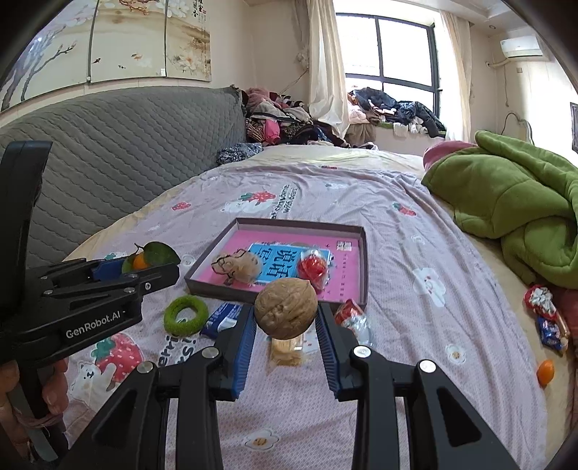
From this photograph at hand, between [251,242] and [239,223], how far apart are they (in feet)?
0.26

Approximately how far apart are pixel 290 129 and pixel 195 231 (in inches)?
63.73

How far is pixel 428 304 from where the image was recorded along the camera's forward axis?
292mm

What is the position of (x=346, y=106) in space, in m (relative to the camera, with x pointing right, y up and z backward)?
(0.664, 1.643, -2.026)

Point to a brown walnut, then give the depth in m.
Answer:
[286,308], 0.104 m

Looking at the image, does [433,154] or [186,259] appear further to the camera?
[433,154]

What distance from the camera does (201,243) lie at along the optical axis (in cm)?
48.6

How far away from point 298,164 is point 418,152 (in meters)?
2.23

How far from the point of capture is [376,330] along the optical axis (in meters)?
0.27

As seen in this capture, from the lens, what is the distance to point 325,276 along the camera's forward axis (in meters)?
0.34

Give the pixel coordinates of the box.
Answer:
(363, 264)

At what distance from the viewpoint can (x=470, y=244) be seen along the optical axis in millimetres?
418

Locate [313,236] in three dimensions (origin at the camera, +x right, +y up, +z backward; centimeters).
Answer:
(5.8, 3.5, -48.1)

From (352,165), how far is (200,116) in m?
0.96

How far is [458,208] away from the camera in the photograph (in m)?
0.55

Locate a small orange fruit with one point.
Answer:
[545, 372]

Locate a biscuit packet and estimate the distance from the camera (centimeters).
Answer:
[287,352], 23.3 centimeters

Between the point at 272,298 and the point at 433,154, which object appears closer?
the point at 272,298

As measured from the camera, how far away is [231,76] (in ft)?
5.36

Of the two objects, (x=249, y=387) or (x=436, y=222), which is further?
(x=436, y=222)

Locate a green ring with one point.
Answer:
(186,314)

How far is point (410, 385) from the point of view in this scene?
0.06m

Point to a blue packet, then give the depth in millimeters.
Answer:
(222, 318), 282 millimeters
